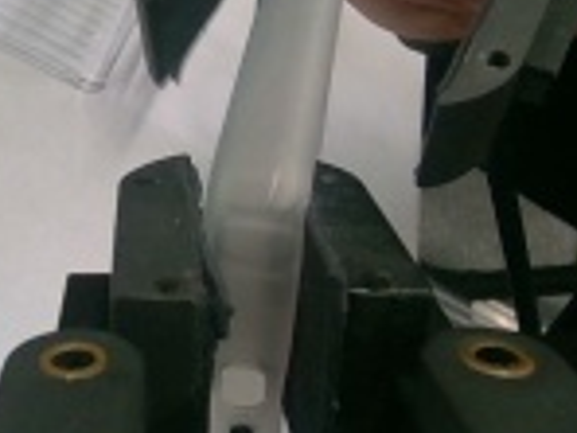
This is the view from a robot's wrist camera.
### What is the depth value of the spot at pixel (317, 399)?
0.086 metres

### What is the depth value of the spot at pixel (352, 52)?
0.479 metres

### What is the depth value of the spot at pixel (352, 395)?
0.082 metres

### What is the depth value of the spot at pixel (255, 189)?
0.089 metres

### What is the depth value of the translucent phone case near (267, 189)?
0.089 metres

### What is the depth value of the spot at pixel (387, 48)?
0.502 metres

